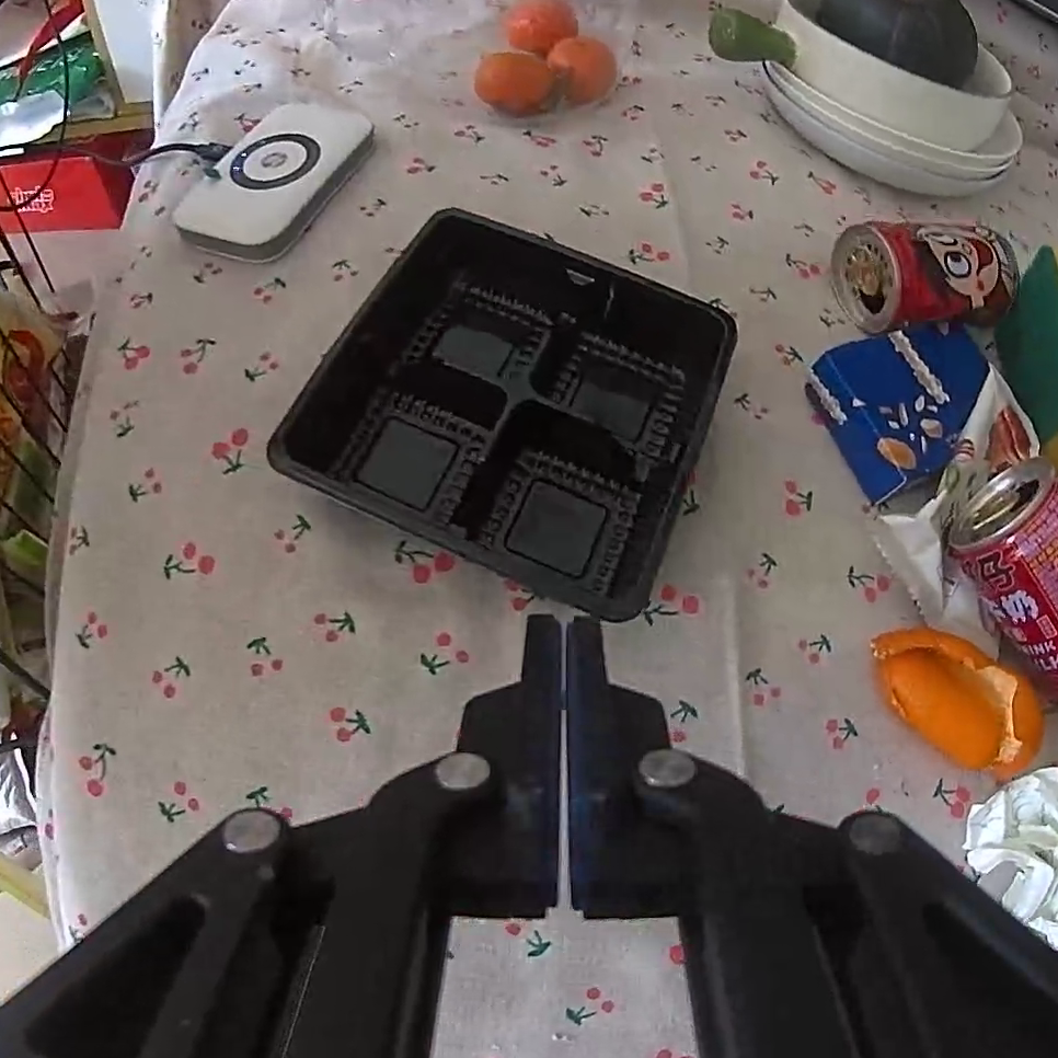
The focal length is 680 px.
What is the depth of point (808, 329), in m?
0.271
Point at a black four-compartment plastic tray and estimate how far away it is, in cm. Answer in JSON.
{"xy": [503, 414], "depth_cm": 21.0}
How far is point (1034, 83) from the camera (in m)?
0.377
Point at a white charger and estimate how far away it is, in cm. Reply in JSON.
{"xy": [273, 179], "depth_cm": 25.1}
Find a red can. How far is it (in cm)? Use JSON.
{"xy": [1051, 590], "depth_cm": 17.4}
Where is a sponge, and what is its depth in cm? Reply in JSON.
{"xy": [1057, 349], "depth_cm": 22.3}
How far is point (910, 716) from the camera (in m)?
0.191
